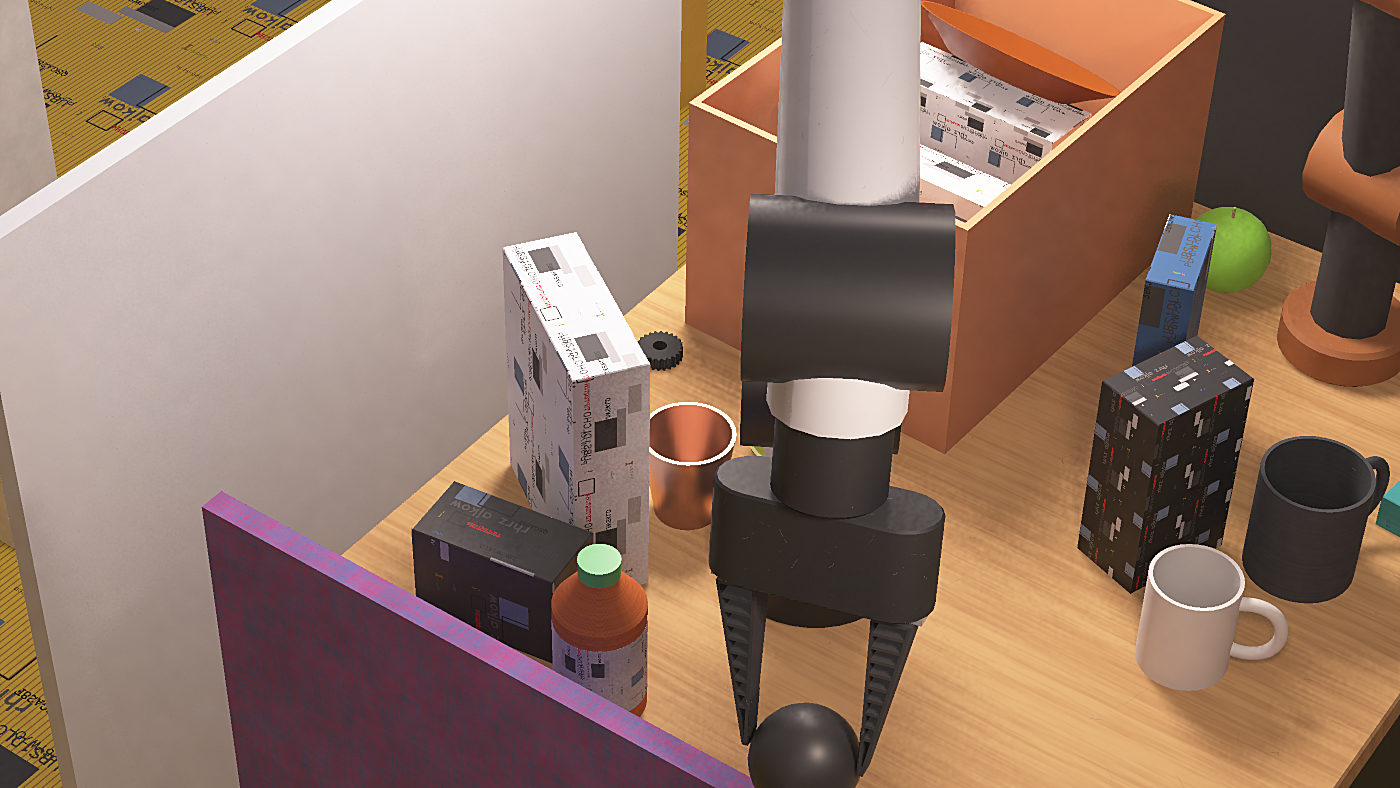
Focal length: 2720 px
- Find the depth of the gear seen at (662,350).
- 2.21m or so.
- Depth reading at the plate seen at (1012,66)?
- It's 2.17m away.
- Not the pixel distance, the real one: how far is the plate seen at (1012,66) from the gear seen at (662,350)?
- Roughly 0.36m in a straight line.
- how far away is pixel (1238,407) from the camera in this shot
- About 1.97m from the camera.
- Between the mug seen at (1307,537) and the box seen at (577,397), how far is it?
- Roughly 0.54m.
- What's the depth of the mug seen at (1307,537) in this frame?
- Maybe 1.98m.
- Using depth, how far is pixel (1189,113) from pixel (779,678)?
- About 0.64m apart.
